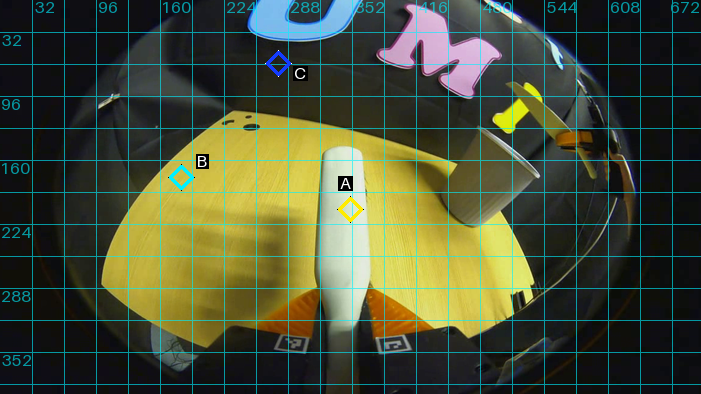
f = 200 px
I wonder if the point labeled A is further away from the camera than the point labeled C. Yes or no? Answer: no
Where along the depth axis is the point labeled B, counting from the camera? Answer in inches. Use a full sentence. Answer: The distance between the lens and the point labeled B is 11.6 inches.
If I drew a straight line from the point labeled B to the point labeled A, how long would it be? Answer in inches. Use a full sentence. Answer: The vector from the point labeled B to the point labeled A has a length of 15.8 inches.
